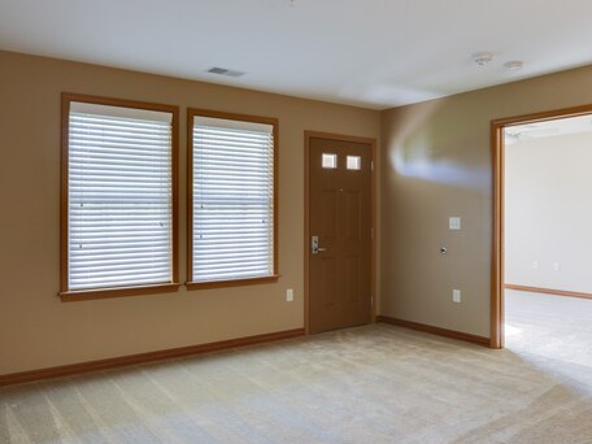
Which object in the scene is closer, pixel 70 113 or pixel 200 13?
pixel 200 13

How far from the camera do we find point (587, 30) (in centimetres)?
355

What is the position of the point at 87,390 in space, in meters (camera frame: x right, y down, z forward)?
(-1.55, 1.25, 3.54)

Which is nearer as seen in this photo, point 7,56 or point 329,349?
point 7,56

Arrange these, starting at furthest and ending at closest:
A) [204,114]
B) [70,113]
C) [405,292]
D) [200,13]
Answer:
[405,292] > [204,114] > [70,113] > [200,13]

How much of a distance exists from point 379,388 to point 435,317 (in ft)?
6.57

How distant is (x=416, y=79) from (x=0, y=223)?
375 centimetres

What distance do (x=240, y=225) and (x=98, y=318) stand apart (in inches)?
63.6

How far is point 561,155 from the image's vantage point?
323 inches

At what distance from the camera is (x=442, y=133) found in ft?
18.0

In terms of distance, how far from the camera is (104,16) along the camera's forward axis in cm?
309

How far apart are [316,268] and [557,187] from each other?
489 centimetres

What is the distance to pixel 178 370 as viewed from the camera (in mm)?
4058

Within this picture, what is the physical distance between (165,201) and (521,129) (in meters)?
5.28

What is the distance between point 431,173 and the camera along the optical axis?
18.3 ft

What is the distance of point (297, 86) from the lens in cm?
488

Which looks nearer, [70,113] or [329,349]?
[70,113]

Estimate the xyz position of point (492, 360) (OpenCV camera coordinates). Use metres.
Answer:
(1.75, 1.24, 4.57)

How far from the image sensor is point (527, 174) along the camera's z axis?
8629 millimetres

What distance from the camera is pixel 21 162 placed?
145 inches

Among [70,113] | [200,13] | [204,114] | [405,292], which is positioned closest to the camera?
[200,13]

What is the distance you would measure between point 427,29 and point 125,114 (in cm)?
244

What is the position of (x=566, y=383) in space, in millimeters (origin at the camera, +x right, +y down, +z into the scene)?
(2064, 1244, 3955)
